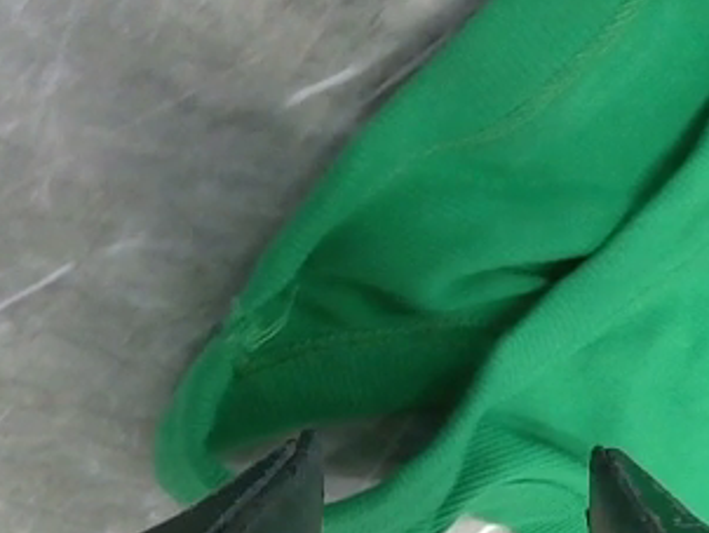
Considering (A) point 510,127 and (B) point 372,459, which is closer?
(A) point 510,127

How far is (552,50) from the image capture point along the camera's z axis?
6.75 inches

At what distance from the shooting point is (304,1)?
0.17 meters

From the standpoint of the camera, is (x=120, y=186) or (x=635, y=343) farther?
(x=635, y=343)

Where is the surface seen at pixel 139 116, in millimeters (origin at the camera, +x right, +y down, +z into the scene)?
(-36, -26, 169)

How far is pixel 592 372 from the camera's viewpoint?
0.22 metres

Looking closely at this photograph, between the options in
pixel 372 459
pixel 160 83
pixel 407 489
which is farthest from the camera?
pixel 372 459

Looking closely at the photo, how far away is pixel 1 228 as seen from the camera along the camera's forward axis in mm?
170

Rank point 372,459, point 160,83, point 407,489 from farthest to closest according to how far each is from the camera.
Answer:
point 372,459
point 407,489
point 160,83

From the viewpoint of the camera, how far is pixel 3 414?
0.19 meters

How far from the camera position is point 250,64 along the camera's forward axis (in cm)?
17.1

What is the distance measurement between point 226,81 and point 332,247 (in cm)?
3.7

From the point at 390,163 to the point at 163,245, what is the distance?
0.149 feet

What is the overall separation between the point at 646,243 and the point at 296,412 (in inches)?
3.39

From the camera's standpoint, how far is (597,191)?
198 millimetres

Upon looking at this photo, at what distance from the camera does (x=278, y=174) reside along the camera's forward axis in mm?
182

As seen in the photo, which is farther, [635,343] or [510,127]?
[635,343]

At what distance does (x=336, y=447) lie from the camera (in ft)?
0.70

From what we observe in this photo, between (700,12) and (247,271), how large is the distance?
108 mm

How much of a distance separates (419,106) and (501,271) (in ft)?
0.14

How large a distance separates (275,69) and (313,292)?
45 mm

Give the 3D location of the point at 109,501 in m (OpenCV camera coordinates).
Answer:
(-0.052, 0.051, 0.202)

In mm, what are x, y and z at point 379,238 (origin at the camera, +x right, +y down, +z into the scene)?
(5, -5, 187)
